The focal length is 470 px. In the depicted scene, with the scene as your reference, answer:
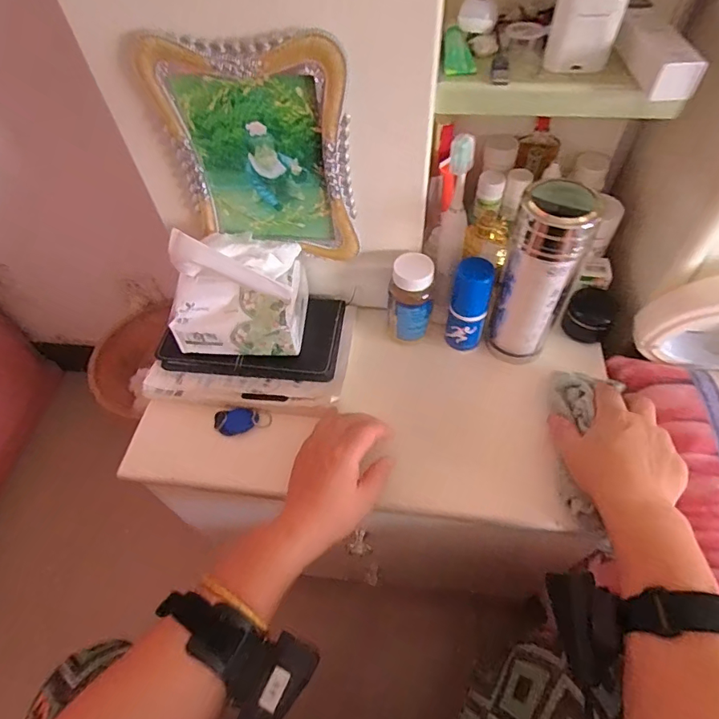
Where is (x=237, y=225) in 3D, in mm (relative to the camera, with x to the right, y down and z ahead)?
(-118, -130, 456)

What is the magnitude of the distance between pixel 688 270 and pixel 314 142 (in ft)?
1.190

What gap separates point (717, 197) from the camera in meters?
0.387

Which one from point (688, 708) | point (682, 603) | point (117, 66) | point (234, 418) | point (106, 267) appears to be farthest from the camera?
point (106, 267)

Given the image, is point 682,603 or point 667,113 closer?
point 682,603

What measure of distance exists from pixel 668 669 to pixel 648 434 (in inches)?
6.73

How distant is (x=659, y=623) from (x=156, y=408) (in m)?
0.443

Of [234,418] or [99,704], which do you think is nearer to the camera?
[99,704]

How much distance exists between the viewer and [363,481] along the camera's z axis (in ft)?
1.285

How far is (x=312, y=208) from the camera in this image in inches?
16.84

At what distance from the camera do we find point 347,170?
388 mm

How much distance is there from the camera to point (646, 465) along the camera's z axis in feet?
1.190

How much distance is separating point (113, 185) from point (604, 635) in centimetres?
115.3

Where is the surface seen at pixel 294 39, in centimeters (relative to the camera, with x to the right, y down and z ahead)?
(-4.3, -21.3, 31.2)

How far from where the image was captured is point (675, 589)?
300 mm

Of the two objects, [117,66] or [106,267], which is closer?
[117,66]

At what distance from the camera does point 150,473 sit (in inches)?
18.06

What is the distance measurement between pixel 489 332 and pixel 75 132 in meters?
0.891

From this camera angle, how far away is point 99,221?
1.059 metres

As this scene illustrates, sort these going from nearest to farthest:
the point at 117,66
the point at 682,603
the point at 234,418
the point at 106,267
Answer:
the point at 682,603 → the point at 117,66 → the point at 234,418 → the point at 106,267

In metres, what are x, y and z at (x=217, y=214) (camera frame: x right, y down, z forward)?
(-0.136, -0.139, 0.448)

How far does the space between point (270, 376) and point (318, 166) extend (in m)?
0.208

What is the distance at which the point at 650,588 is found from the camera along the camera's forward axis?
1.006 feet
